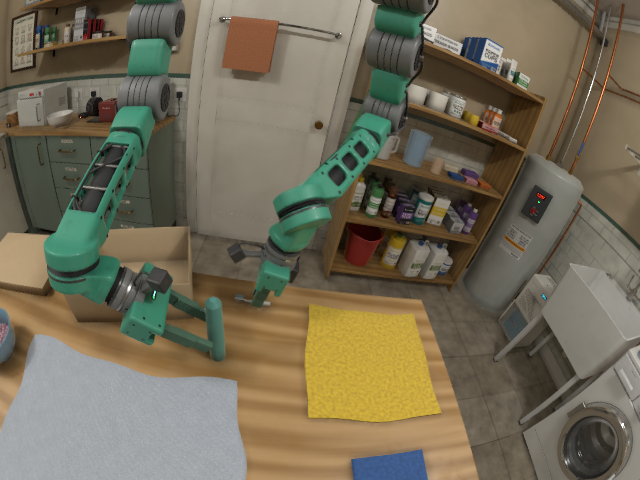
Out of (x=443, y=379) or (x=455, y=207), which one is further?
(x=455, y=207)

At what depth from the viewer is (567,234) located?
1.69 m

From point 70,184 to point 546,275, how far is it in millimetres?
3357

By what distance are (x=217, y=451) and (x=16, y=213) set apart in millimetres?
2372

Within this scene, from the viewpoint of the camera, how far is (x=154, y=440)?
1.059 feet

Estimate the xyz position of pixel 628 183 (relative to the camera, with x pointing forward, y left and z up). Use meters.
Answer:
(1.131, -2.054, 0.376)

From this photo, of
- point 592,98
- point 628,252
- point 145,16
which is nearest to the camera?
point 145,16

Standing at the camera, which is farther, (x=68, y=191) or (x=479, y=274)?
(x=479, y=274)

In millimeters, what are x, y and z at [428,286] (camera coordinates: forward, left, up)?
(2167, -852, -365)

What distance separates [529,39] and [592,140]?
0.89m

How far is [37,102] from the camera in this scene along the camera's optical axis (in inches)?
41.93

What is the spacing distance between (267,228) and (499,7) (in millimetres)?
2260

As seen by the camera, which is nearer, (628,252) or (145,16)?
(145,16)

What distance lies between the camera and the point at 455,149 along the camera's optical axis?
5.931ft

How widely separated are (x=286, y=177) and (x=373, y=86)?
4.339ft

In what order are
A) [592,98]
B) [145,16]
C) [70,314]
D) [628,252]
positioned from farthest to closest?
[592,98], [628,252], [70,314], [145,16]

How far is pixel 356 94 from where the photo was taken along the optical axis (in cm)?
159.0

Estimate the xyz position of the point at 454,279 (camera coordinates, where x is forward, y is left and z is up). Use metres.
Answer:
(2.108, -1.053, -0.309)

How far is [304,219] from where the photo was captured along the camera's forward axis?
432mm

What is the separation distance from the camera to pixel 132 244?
1.886 ft

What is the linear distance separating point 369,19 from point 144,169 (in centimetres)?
151.1

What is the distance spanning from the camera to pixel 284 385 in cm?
46.8

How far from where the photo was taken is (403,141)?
1.77 meters
